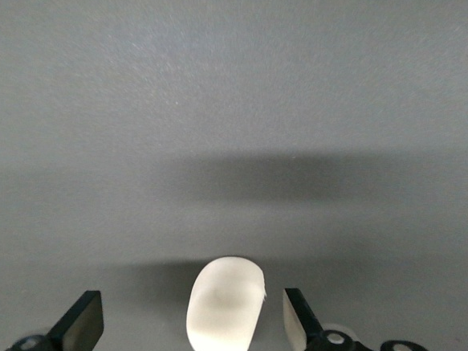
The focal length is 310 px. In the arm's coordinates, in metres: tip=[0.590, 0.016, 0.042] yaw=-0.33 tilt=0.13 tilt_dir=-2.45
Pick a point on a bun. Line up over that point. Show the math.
Bun: at (226, 311)
Going straight down, the gripper lands at: (200, 280)
Gap right in the picture: about 0.016 m
Gap up in the picture: about -0.013 m
Picture right, in the arm's axes = (cos(yaw), sin(yaw)) = (cos(-0.33), sin(-0.33)) = (0.946, -0.324)
Picture up, in the arm's axes = (-sin(yaw), cos(yaw)) = (0.324, 0.946)
Move = gap right * picture right + gap up * picture up = 0.016 * (0.946, -0.324) + (-0.013) * (0.324, 0.946) = (0.011, -0.017) m
Target = tip + move = (0.590, 0.016) + (0.011, -0.017) = (0.601, -0.001) m
Length of the move = sqrt(0.011^2 + (-0.017)^2) = 0.02025 m
Lined up before the move (within 0.02 m)? 0.02025 >= 0.02, so no
